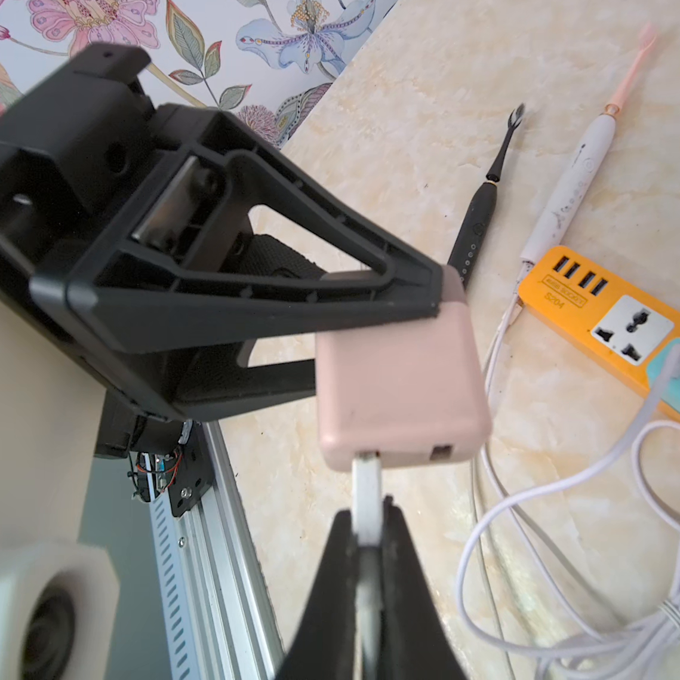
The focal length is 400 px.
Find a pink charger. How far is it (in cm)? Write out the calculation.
Location: (400, 400)
Edges: (316, 391), (478, 358)
Span in the image = sqrt((478 - 316)**2 + (391 - 358)**2) = 165 px
Physical span ~ 4.0 cm
Distance = focal length * physical span / span in the image = 400 * 4.0 / 165 = 9.7 cm
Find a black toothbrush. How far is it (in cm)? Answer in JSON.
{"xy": [480, 211], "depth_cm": 36.3}
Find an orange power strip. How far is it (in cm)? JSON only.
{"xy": [576, 295], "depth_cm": 28.2}
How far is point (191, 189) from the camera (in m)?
0.103
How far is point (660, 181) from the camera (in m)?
0.303
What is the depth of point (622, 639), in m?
0.232
